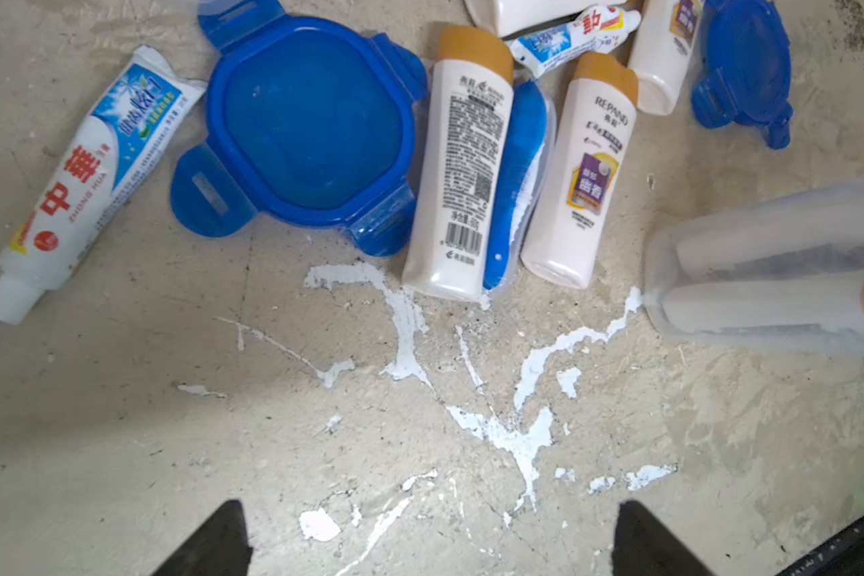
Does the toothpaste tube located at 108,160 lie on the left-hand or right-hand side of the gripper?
I'd say left.

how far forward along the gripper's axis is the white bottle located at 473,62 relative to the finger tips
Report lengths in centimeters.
That'd be 16.6 centimeters.

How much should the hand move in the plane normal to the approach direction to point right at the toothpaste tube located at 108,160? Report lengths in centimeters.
You'd move 11.5 centimeters to the left and 4.8 centimeters up.

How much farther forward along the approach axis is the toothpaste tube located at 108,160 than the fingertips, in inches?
The toothpaste tube located at 108,160: 3.9 inches.

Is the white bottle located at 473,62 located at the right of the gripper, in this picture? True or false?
true

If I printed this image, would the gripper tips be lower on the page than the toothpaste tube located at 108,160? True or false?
True.

